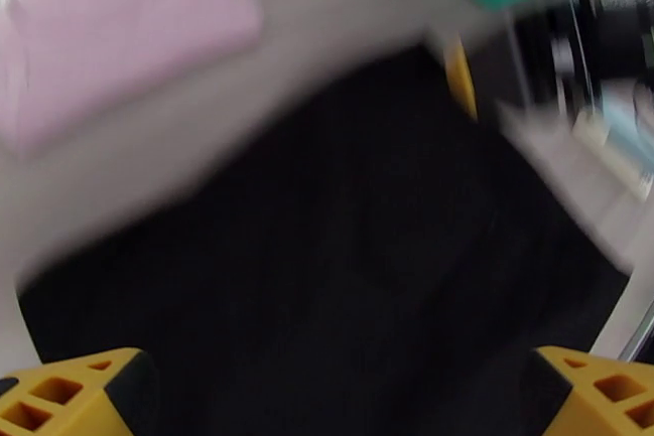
Which edge of the photo, left or right, is the ribbed pink cloth near [157, 9] nearer to?
Left.
Which way should the camera turn, right or left, for the ribbed pink cloth near [157, 9] to leave the frame before whatever is at the centre of the current view does?
Right.
